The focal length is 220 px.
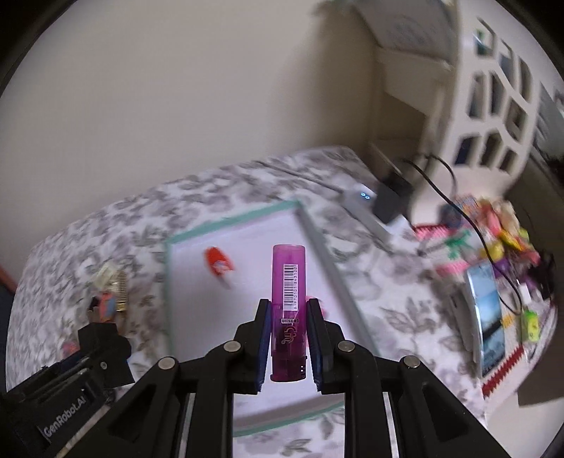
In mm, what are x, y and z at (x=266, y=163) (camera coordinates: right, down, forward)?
(-45, -196, 472)

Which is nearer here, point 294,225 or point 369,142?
point 294,225

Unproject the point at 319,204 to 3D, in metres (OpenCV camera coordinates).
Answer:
(0.060, -0.080, 0.382)

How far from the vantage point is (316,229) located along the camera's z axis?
0.308 m

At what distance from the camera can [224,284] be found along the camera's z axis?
0.297m

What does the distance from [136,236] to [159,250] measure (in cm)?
8.8

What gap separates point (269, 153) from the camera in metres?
0.502

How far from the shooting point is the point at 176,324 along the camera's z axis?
26.2 centimetres

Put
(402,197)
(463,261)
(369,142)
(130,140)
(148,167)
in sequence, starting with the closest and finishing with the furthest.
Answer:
(402,197)
(463,261)
(130,140)
(148,167)
(369,142)

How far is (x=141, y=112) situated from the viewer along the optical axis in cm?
33.4

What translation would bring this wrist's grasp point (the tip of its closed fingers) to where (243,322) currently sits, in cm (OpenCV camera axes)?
(-5.6, 5.7, 13.3)

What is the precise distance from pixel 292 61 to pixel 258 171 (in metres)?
0.270

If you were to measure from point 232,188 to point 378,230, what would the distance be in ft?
0.963

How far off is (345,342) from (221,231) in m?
0.301

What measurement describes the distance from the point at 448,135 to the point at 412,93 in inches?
5.77

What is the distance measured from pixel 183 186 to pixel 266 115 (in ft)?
0.825

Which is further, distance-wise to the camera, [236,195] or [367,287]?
[236,195]

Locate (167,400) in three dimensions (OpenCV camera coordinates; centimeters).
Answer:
(-3.7, 4.7, 4.7)

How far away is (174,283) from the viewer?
30.1 cm

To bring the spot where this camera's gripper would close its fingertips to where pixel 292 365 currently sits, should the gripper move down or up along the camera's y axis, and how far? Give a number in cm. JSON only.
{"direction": "down", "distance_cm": 2.8}

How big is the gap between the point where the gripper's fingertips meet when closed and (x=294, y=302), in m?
0.014

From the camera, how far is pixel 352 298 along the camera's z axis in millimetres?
243

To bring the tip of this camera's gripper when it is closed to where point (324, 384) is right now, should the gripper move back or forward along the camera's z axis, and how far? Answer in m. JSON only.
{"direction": "back", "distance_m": 0.063}

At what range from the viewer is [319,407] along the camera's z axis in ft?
0.629

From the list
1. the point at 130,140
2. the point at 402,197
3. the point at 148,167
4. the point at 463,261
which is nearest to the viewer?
the point at 402,197

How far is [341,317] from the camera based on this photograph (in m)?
0.257
